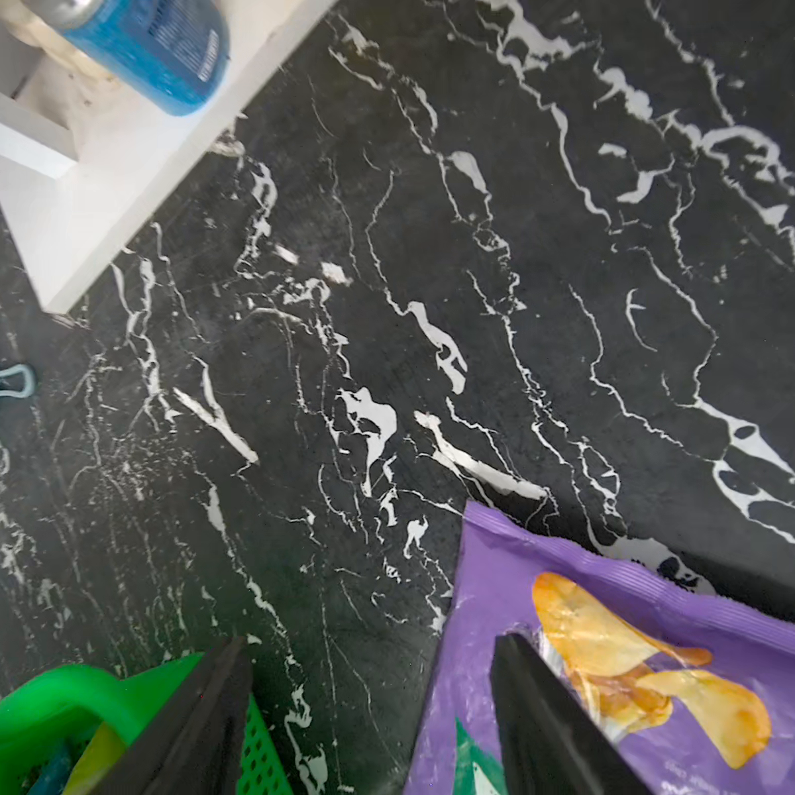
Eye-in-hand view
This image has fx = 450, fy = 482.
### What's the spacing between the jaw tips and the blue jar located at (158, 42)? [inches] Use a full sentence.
The blue jar located at (158, 42) lies roughly 11 inches from the fingertips.

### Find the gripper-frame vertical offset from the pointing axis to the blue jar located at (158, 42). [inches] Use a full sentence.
The up/down move of the end effector in its own frame that lines it up with the blue jar located at (158, 42) is 6 inches up.

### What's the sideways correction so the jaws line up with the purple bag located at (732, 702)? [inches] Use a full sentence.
The left/right gap between the gripper fingers and the purple bag located at (732, 702) measures 5 inches to the right.

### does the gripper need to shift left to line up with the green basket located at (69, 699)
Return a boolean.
true

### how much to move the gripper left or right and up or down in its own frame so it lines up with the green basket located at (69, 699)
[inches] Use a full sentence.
Aligning the claw with the green basket located at (69, 699) in the end effector's frame takes 6 inches to the left and 5 inches down.

